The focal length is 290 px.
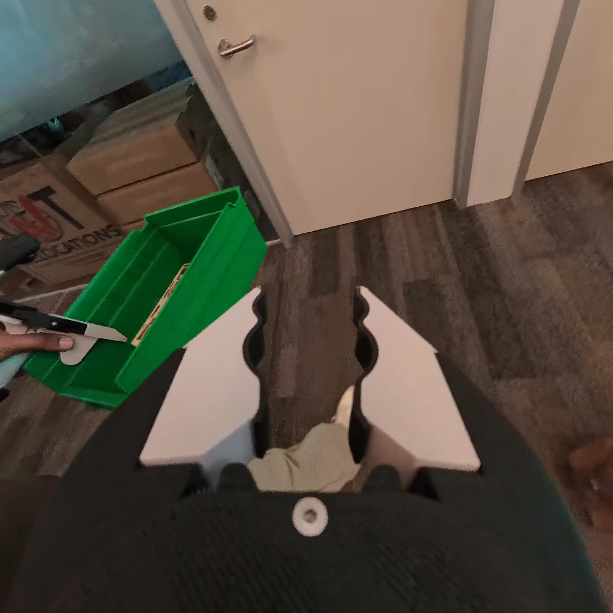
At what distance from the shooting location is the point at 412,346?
9.3 cm

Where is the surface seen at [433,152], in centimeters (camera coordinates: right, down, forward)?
(60.5, -71.9, 138.8)

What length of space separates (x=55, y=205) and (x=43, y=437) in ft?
4.408

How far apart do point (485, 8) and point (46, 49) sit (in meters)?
1.494

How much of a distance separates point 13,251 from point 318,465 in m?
0.599

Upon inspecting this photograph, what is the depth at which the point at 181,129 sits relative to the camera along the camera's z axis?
1.434 metres

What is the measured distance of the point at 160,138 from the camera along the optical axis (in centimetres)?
144.7

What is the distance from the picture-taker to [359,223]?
1712mm

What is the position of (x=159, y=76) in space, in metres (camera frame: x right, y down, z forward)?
(-1.045, -1.638, 2.177)

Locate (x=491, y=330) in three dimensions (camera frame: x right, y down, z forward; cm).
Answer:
(72.3, 9.9, 112.4)

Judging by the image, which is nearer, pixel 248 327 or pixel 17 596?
pixel 17 596

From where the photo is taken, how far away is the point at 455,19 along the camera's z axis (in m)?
1.024

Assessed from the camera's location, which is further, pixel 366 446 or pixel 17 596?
pixel 366 446

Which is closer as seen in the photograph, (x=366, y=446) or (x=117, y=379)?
(x=366, y=446)

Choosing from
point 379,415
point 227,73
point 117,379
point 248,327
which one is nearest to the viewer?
point 379,415

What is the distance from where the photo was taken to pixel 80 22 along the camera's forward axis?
103.9cm

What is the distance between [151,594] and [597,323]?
143.6 cm

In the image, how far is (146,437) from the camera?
6.6cm

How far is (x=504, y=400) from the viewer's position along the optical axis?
3.208ft

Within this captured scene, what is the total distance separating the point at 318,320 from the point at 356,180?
74.5 centimetres

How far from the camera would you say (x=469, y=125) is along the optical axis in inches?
47.90

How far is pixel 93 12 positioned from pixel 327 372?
1514mm

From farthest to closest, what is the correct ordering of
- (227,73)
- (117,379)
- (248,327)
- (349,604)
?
(227,73) > (117,379) > (248,327) > (349,604)
